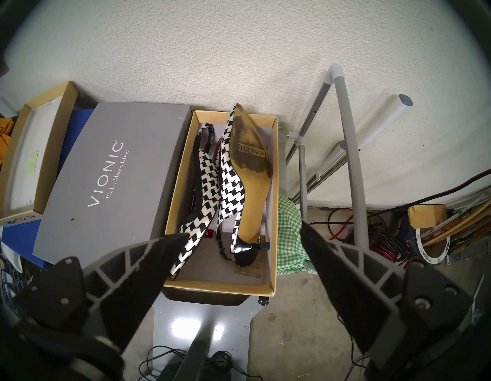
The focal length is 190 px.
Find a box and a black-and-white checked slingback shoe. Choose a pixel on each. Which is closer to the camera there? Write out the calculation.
Box: pixel (207, 271), depth ≈ 29.9 cm
Black-and-white checked slingback shoe: pixel (246, 168), depth ≈ 26.9 cm
Depths: 26.9 < 29.9
Closer: black-and-white checked slingback shoe
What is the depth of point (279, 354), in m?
0.96
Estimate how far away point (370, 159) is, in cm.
53.6
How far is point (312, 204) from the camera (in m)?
1.16
